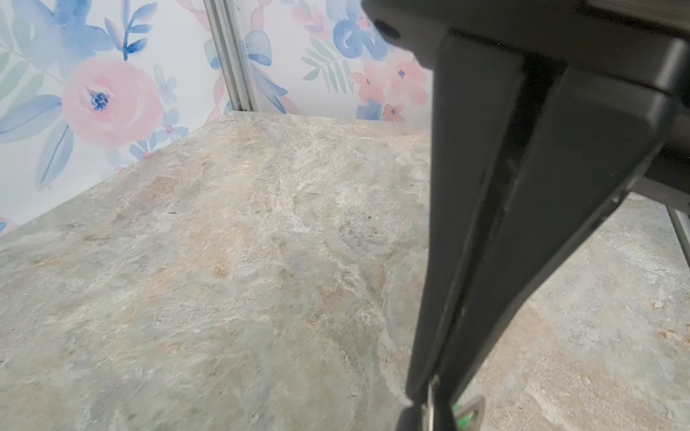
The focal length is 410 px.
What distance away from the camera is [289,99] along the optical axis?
2.778ft

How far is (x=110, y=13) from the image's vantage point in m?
0.650

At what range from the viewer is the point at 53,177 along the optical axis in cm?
61.5

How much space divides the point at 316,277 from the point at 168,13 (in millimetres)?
552

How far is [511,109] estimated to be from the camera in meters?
0.077

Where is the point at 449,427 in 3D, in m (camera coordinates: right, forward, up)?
(0.022, 0.083, -0.040)

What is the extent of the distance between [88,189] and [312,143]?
293mm

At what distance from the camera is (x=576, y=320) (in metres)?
0.301

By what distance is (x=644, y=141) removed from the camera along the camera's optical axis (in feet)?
0.207

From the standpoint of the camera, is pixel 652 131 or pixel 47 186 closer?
pixel 652 131

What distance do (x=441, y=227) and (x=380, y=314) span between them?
0.267m

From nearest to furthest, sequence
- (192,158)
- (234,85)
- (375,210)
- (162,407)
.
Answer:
(162,407)
(375,210)
(192,158)
(234,85)

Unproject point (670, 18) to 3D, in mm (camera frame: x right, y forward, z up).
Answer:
(58, 63, 33)

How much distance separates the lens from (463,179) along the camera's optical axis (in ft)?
0.278

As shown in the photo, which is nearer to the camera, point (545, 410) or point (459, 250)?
point (459, 250)

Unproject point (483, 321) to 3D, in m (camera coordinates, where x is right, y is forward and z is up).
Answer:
(0.030, 0.086, -0.021)

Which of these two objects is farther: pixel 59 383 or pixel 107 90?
pixel 107 90

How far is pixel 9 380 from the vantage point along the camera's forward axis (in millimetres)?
363

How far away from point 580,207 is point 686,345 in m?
0.296

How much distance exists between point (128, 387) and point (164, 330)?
4.9 cm

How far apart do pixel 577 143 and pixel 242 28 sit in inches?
33.03

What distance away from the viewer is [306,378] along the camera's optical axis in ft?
1.018

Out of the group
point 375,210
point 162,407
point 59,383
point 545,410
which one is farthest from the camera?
point 375,210
